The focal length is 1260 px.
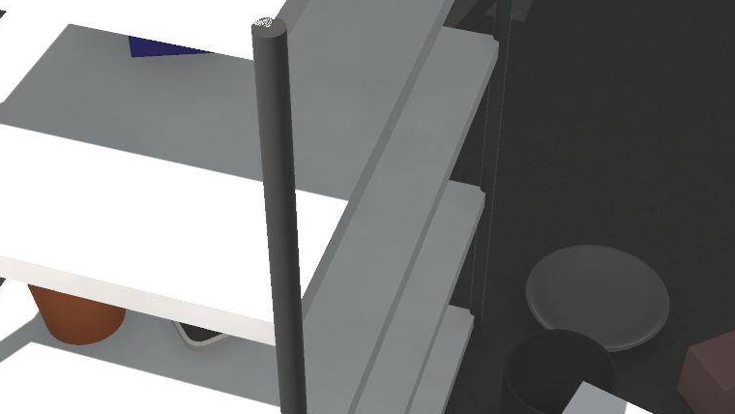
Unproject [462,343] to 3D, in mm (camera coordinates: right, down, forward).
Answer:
(83, 120, 1099)

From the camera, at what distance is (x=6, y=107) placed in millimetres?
622

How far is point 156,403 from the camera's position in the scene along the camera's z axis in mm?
678

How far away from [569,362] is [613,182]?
1.019ft

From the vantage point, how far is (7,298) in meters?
0.733

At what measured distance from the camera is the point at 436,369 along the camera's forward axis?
1.079 meters

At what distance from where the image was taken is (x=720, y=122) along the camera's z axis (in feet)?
4.397

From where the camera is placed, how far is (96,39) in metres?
0.663

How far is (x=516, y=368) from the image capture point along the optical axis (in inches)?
39.56

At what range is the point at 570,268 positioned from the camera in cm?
116.9

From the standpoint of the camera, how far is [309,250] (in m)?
0.551

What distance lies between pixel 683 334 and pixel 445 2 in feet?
1.793

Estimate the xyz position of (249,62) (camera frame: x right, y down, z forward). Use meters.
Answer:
(-0.061, -0.075, 0.649)

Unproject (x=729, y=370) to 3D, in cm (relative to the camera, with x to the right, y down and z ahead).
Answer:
(29.4, 13.3, 102.0)

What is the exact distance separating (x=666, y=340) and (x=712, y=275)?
9.8 centimetres
